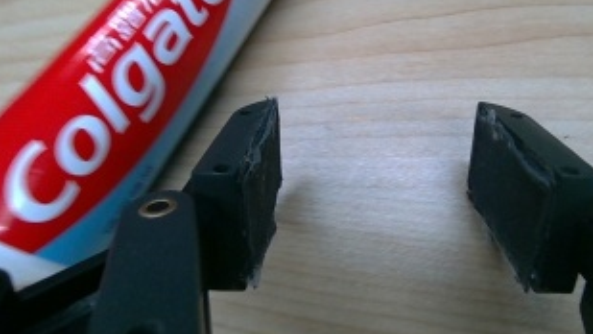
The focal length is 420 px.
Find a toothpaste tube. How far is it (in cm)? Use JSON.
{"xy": [37, 187], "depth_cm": 8.0}
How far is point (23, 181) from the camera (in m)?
0.079
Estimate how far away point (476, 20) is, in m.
0.136
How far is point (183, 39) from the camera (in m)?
0.099
